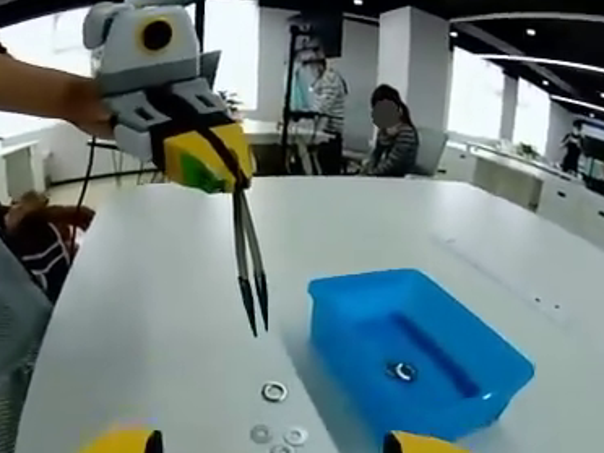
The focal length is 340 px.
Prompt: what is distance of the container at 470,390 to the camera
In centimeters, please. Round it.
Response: 23 cm.

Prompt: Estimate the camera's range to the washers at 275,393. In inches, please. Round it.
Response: 9 in.

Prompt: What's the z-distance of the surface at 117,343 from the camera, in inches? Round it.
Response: 10 in.

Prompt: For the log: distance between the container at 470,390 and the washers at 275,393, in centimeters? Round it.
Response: 16 cm.

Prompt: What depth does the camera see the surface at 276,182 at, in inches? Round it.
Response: 34 in.

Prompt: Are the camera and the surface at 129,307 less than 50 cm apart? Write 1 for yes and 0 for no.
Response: 1

